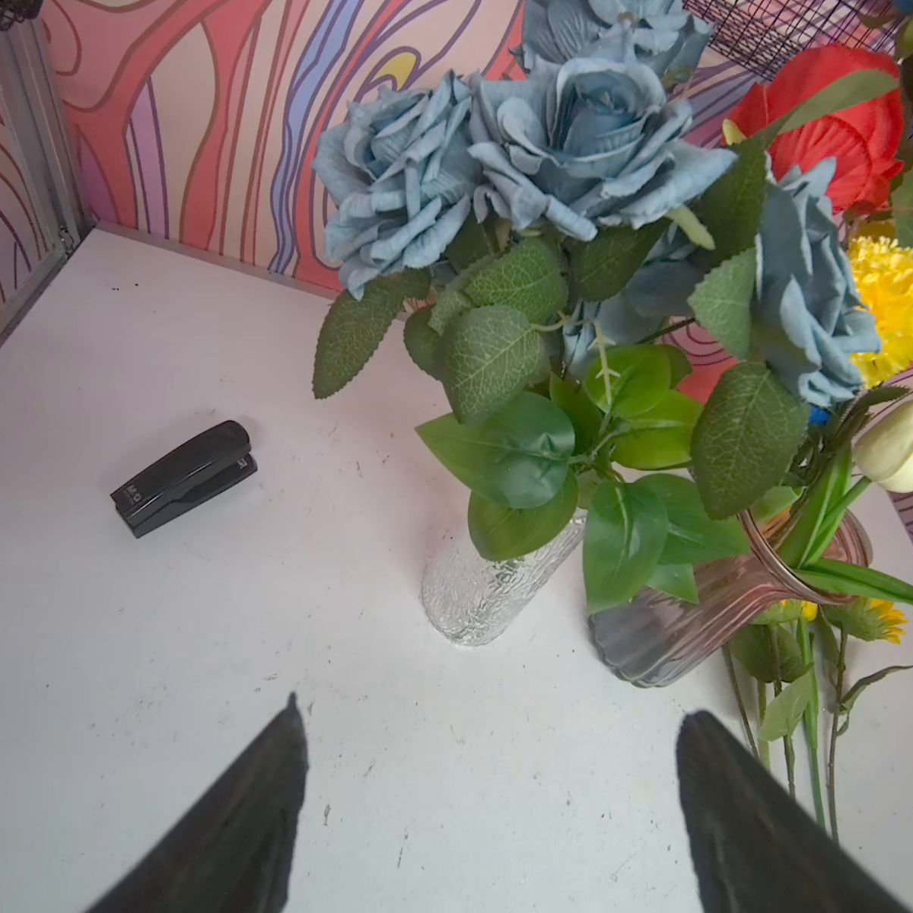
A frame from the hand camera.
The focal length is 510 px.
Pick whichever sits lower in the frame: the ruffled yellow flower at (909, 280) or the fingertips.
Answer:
the fingertips
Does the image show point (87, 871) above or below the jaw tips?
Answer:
below
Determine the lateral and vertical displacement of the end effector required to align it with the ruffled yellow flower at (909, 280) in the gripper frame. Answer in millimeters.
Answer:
right: 181mm, then up: 50mm
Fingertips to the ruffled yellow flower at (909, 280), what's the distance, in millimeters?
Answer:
~250mm
